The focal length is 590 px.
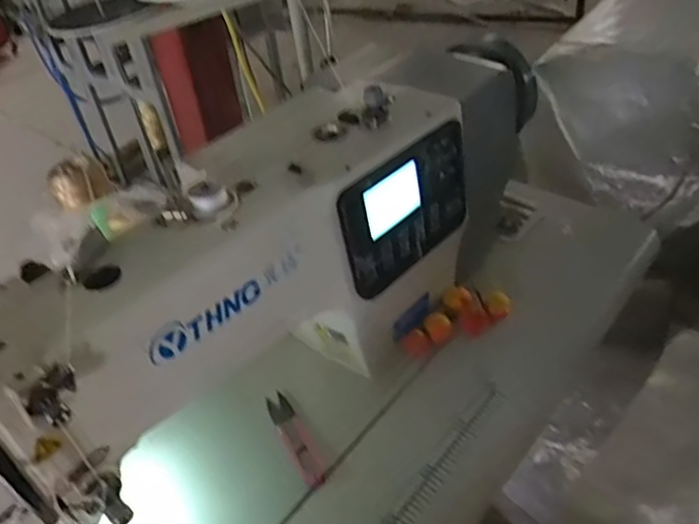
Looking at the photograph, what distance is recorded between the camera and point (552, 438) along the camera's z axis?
3.159 ft

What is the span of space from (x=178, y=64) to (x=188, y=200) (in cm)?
76.9

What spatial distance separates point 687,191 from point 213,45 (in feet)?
3.508

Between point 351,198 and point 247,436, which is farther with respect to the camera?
point 247,436

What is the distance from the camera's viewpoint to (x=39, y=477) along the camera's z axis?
323mm

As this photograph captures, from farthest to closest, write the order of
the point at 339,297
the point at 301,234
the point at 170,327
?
the point at 339,297 > the point at 301,234 > the point at 170,327

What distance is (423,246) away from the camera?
1.661 ft

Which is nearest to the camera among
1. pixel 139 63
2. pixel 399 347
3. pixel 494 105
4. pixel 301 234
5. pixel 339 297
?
pixel 301 234

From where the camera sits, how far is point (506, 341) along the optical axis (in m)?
1.001

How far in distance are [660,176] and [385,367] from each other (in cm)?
107.0

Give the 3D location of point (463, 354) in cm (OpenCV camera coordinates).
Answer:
(10.3, 8.4, 53.6)

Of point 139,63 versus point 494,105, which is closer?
point 494,105

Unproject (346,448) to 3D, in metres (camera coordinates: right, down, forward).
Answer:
(-0.003, 0.156, 0.493)

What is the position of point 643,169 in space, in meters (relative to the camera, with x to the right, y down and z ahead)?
(0.686, -0.216, 1.375)

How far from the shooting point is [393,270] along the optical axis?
0.483 meters

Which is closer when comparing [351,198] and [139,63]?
[351,198]

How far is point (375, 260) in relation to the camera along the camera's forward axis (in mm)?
462

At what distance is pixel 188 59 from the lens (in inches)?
41.20

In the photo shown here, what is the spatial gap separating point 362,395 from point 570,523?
15.02 inches

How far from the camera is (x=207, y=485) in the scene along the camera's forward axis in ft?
1.584

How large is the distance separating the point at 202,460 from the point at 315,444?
0.095 metres

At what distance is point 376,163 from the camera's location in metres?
0.430

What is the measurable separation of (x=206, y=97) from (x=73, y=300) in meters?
0.828
